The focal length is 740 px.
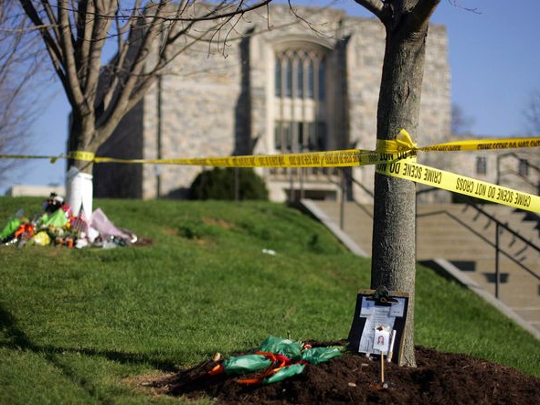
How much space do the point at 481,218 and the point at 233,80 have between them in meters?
16.1

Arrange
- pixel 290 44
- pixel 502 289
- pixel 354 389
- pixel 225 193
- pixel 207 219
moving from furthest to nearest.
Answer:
pixel 290 44
pixel 225 193
pixel 207 219
pixel 502 289
pixel 354 389

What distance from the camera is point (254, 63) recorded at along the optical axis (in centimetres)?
3047

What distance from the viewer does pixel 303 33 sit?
31220mm

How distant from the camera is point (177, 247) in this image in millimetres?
12003

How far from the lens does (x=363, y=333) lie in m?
5.59

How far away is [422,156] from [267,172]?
754 centimetres

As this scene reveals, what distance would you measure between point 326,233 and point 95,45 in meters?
7.49

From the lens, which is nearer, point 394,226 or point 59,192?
point 394,226

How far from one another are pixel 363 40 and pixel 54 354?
2812 cm

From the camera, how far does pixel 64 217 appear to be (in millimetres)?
11229

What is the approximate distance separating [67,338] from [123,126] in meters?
27.3

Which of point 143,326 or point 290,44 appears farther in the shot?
point 290,44

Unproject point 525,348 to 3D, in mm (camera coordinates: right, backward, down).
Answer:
(3314, -9566, 1894)

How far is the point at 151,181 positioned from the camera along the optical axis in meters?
29.6

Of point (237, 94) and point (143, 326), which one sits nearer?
point (143, 326)

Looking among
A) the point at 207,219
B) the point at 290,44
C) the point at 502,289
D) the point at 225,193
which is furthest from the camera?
the point at 290,44

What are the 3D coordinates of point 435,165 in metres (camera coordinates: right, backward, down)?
(7.90, -35.23, -1.75)

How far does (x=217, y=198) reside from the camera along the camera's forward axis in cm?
2611

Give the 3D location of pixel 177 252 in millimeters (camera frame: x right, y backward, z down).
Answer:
(-1438, -11450, 783)

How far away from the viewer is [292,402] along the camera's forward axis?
16.0 ft

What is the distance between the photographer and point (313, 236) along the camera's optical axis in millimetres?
16011

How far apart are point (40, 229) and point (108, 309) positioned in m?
3.50
